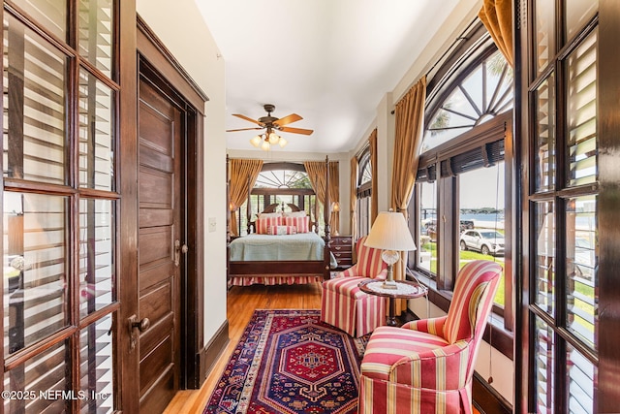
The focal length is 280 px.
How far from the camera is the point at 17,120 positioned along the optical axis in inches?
21.2

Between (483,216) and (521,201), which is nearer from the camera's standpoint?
(521,201)

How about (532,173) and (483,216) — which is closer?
(532,173)

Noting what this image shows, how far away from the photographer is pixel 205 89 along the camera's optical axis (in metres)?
2.17

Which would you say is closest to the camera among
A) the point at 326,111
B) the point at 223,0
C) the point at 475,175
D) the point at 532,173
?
the point at 532,173

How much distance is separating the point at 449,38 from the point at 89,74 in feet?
7.53

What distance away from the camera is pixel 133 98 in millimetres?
882

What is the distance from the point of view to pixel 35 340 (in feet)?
1.81

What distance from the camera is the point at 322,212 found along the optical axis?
22.9 feet

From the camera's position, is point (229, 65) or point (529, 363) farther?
point (229, 65)

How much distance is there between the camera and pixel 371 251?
10.5 feet

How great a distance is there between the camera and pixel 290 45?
2.34m

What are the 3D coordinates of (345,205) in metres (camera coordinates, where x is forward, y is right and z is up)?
(7.00, 0.89, 0.05)

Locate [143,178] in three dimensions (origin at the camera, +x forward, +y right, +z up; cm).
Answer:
(153, -92, 15)

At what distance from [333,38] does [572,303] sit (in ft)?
7.46

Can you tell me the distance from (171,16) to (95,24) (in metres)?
1.06

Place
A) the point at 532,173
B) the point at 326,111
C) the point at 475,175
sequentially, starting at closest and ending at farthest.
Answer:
the point at 532,173 → the point at 475,175 → the point at 326,111

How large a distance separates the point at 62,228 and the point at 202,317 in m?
1.68

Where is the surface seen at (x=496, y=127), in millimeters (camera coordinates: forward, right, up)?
(1782, 1199, 511)

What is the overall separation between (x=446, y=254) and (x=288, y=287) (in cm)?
287

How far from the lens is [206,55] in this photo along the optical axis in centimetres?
215

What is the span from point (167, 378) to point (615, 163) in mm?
2291

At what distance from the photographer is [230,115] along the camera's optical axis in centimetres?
423
